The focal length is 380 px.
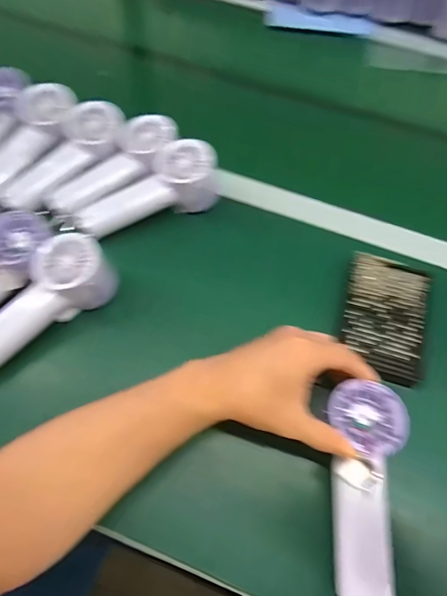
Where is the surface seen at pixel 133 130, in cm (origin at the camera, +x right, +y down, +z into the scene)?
(-11.3, -21.0, 47.4)

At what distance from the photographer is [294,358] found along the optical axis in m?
0.310

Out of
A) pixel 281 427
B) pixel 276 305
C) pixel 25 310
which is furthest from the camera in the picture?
pixel 276 305

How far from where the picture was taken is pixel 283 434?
312 millimetres

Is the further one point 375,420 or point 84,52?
point 84,52

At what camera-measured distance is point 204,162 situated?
44.1 centimetres

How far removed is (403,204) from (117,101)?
0.853m

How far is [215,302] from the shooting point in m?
0.549

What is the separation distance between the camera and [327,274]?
58.1cm

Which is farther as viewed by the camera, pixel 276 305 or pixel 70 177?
pixel 276 305

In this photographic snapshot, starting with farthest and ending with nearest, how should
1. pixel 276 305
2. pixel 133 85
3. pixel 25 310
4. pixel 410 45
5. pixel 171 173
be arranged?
pixel 133 85, pixel 410 45, pixel 276 305, pixel 171 173, pixel 25 310

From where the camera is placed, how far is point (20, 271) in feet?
1.259

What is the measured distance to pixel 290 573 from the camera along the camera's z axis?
34.3cm

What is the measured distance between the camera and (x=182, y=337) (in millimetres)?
528

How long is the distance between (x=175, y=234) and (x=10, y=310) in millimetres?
208

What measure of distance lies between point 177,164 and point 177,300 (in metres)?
0.175

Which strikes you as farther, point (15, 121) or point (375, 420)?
point (15, 121)

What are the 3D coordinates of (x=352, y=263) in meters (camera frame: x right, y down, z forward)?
(0.154, -0.041, 0.449)

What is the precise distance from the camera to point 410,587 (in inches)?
16.11

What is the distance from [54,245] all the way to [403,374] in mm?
381

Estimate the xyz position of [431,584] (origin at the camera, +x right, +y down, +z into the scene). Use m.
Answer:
(0.221, 0.306, 0.403)

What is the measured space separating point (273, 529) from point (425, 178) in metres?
1.060

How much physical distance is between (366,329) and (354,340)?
0.063 ft
